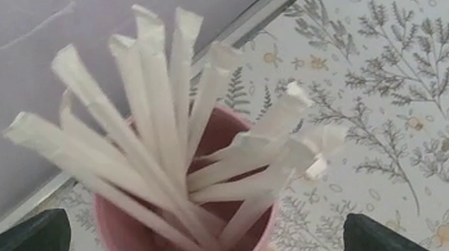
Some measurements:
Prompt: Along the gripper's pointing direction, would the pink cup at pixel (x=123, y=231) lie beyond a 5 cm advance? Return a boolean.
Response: True

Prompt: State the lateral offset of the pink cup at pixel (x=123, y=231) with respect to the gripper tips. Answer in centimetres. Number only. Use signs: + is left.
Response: 5.3

